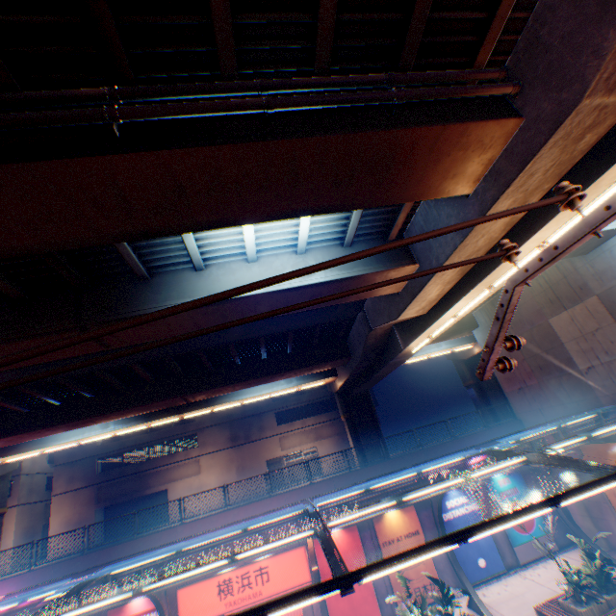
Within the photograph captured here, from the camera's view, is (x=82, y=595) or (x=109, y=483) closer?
(x=82, y=595)

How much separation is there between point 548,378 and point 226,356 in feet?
64.7

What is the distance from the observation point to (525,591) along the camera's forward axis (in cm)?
1533

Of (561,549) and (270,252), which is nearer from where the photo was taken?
(270,252)

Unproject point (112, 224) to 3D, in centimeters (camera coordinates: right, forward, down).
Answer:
(-397, 624, -169)

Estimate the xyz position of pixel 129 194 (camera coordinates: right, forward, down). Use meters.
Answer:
(-3.33, 5.74, -2.11)

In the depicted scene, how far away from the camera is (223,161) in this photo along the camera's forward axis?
5.62m

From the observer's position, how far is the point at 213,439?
123 ft

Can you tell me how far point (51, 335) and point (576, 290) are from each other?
22.7 m

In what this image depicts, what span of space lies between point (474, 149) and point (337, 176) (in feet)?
10.6

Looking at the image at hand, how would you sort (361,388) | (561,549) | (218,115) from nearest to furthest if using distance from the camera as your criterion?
(218,115) < (561,549) < (361,388)

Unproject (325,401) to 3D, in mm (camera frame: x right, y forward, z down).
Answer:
(2401, 41531, 12654)

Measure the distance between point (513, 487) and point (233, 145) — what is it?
24.1 metres

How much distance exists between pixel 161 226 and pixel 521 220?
932 centimetres

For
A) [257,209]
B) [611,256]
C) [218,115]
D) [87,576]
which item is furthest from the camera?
[611,256]

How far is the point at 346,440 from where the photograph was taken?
128ft

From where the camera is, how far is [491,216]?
1695mm

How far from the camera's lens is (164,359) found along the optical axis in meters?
17.9

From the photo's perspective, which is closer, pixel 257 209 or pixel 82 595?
pixel 257 209

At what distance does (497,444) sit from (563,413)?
781 cm

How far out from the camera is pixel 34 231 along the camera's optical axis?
19.4 ft

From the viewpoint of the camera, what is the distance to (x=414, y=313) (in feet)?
44.9

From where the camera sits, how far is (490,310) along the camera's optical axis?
2189 centimetres
